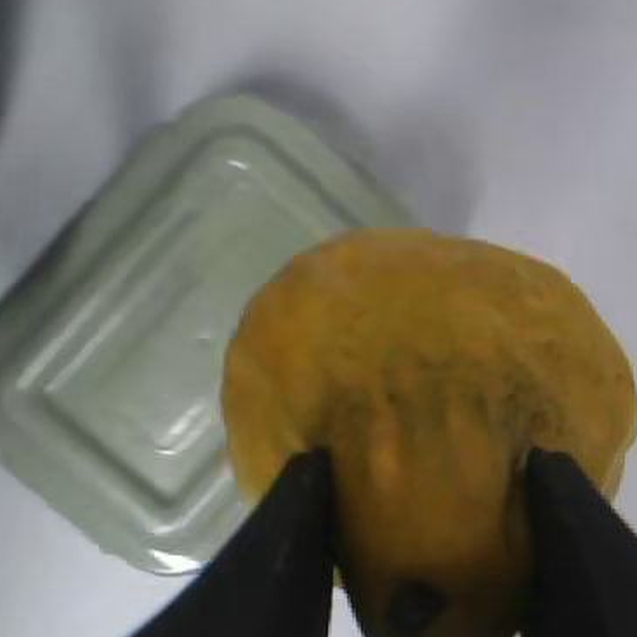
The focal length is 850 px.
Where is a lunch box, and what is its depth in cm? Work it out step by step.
Position in the image: (139, 367)
Edge pixels: (45, 500), (339, 152)
Apparent span = sqrt((339 - 45)^2 + (500 - 152)^2) = 456 px
True span ≈ 14.2 cm
Depth = focal length * true span / apparent span = 850 * 14.2 / 456 = 26.5 cm
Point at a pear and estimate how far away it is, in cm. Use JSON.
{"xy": [431, 367], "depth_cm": 12.0}
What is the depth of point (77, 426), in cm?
26.5
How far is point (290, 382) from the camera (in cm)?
12.8
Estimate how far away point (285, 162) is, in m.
0.261
